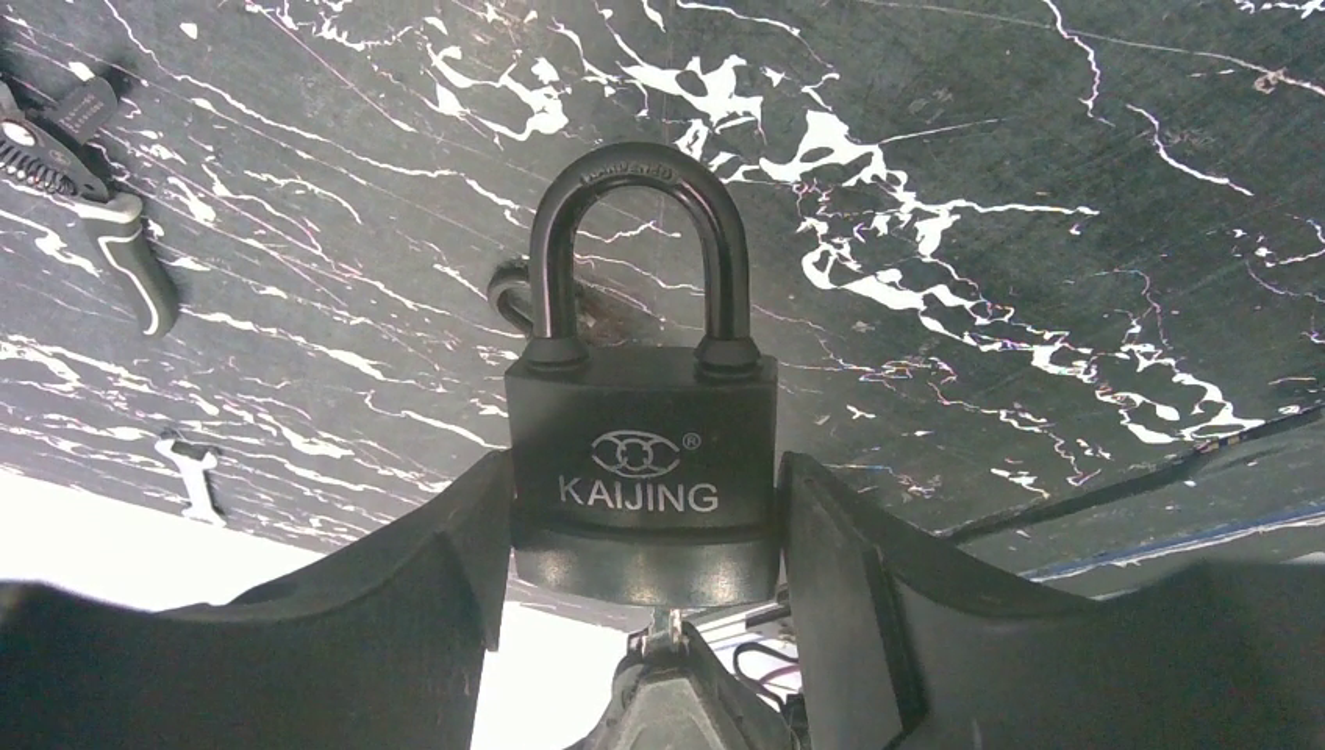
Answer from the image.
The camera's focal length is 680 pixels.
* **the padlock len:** 87 mm
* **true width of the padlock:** 52 mm
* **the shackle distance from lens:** 110 mm
